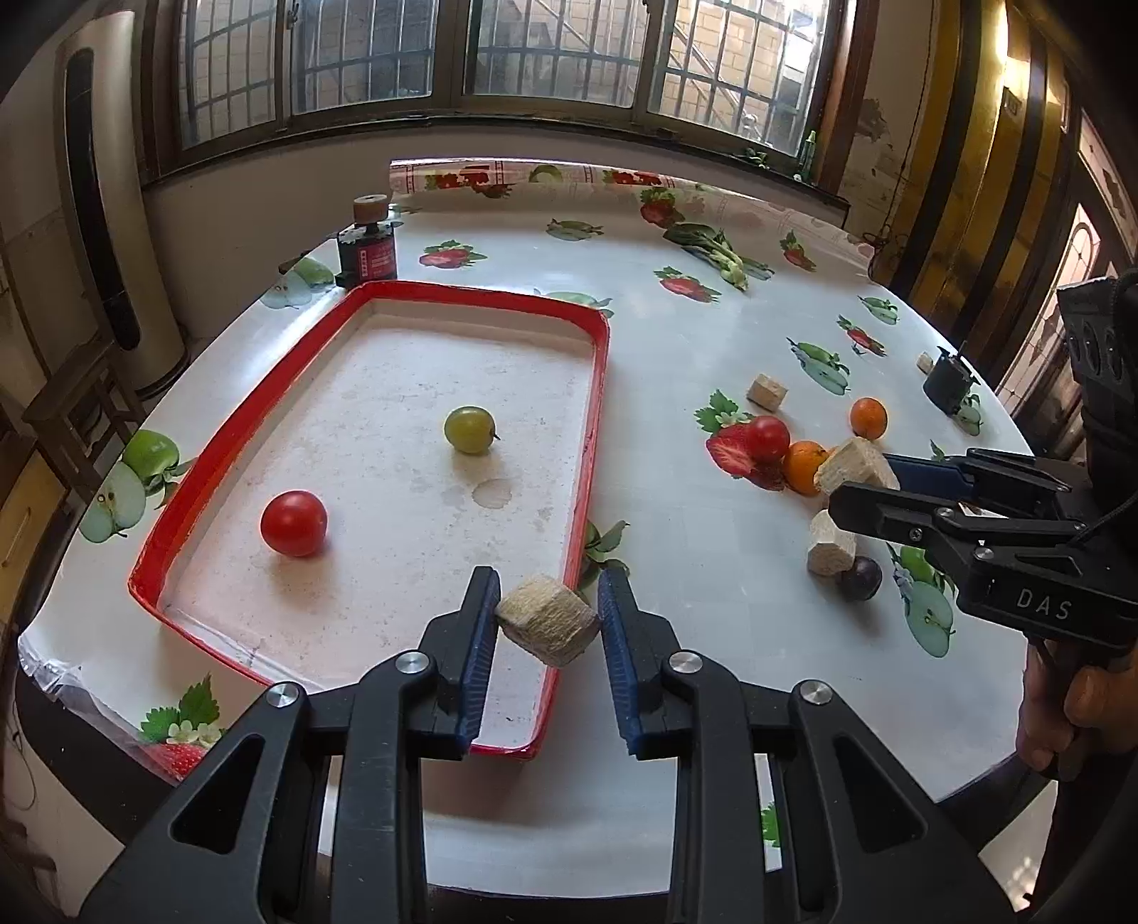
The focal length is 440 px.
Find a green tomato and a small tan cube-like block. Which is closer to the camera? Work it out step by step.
Green tomato: pixel (468, 428), depth ≈ 23.1 cm
Small tan cube-like block: pixel (543, 617), depth ≈ 10.6 cm
Depths: 10.6 < 23.1
Closer: small tan cube-like block
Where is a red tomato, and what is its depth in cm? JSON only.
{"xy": [294, 521], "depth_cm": 17.4}
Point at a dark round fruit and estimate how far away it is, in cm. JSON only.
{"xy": [859, 582], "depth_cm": 18.9}
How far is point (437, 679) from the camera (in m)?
0.074
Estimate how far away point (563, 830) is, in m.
0.123
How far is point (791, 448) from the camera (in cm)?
25.3
